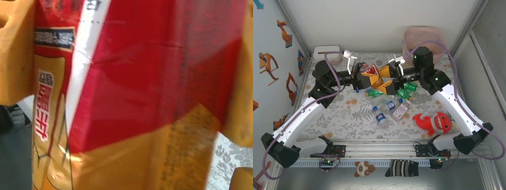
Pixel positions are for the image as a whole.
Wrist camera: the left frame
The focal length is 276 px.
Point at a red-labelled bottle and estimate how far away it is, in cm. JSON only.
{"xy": [129, 69], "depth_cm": 6.5}
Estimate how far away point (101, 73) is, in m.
0.065
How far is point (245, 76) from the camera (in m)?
0.072
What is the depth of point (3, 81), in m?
0.072
